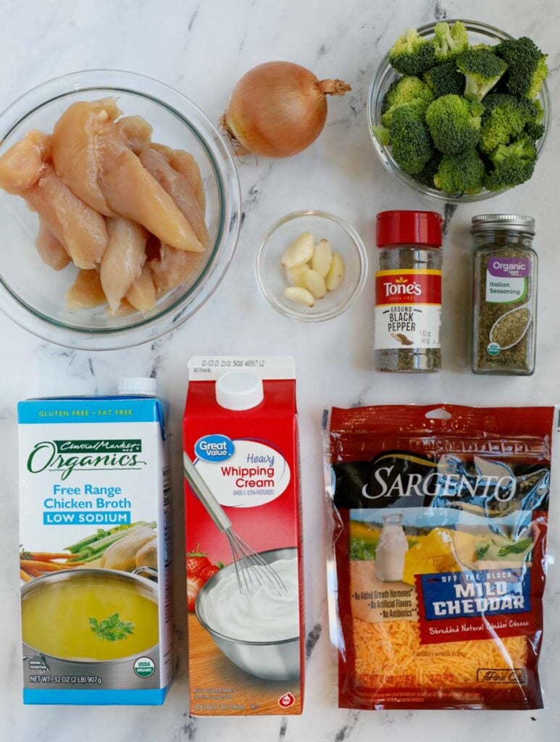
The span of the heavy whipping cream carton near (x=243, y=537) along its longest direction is 21.8 cm.
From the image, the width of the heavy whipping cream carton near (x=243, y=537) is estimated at 7.0 cm.
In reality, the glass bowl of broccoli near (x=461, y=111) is 11.3 cm wide.
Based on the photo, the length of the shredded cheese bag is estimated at 19.7 cm.
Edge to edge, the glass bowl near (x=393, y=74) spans 11.8 cm.
